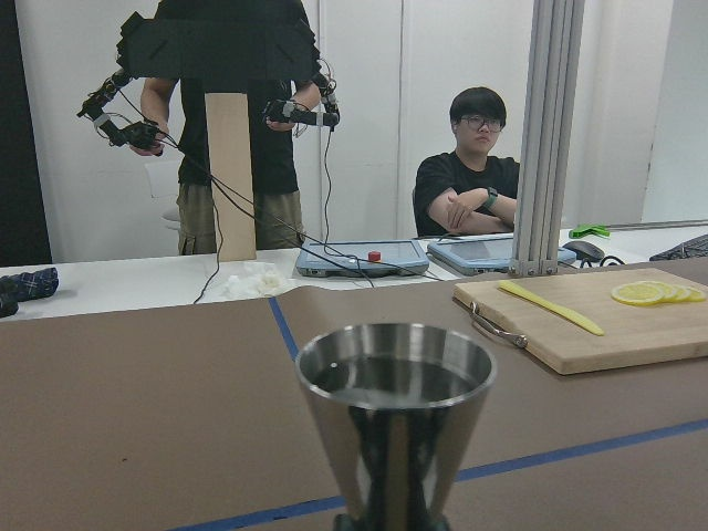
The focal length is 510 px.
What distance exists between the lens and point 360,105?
256.3 cm

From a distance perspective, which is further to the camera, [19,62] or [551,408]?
[19,62]

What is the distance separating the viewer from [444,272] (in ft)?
3.821

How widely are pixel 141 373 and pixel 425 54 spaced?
8.125 ft

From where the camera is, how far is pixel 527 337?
0.527 m

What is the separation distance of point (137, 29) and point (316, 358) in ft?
3.684

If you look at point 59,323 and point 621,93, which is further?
point 621,93

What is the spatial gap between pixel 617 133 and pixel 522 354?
7.955 ft

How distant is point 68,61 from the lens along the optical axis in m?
2.158

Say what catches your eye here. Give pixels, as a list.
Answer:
- jigger [393,398]

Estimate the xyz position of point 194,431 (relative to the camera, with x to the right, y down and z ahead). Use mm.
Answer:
(-123, 126, 396)

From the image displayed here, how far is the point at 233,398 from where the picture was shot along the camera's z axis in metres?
0.442

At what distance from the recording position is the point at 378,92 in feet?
8.449

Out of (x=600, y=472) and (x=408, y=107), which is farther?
(x=408, y=107)

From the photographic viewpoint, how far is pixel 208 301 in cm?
98.9

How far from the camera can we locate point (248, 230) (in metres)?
1.251

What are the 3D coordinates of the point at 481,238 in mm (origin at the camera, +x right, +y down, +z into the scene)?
(339, -80, 1369)

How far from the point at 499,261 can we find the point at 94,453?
93.9cm
